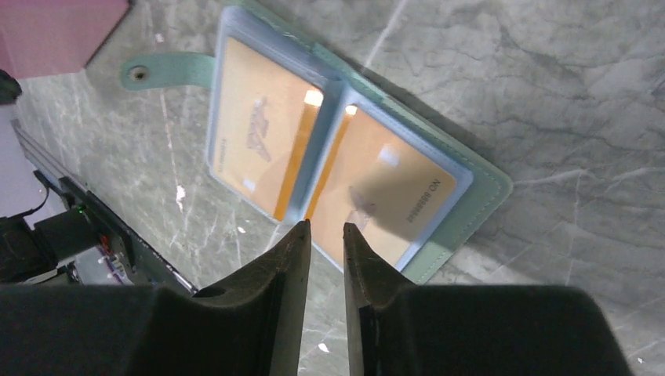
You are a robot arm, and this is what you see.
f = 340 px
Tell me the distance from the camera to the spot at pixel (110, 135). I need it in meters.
Estimated at 0.348 m.
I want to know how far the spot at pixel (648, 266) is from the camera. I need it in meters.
The depth is 0.108 m.
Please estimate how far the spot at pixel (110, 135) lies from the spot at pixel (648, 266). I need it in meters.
0.419 m
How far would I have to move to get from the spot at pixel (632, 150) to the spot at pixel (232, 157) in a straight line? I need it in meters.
Estimated: 0.171 m.
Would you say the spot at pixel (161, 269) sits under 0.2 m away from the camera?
Nope
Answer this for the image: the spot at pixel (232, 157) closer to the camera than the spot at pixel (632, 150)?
Nope
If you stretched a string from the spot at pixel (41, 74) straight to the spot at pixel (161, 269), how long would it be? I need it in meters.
roughly 0.239 m
